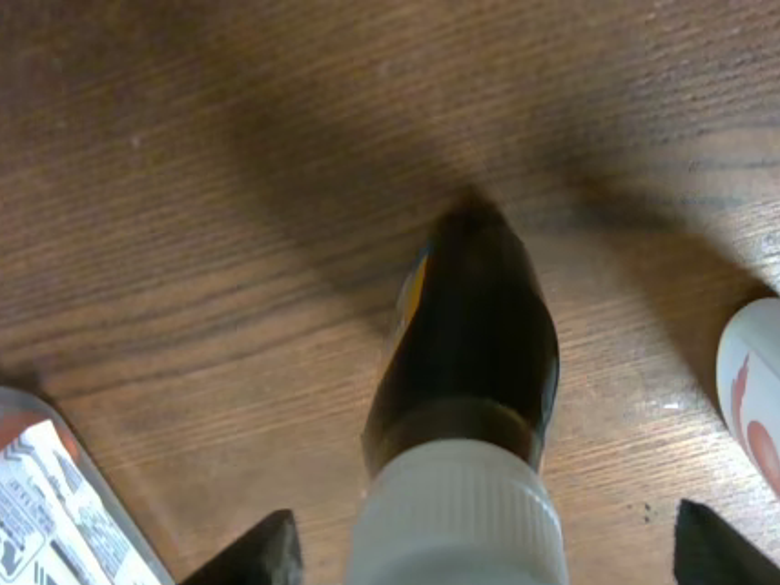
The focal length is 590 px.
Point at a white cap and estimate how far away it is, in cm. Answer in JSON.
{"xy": [456, 576], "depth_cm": 6.9}
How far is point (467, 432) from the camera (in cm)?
8.5
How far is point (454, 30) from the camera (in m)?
0.145
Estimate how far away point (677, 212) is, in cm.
16.4
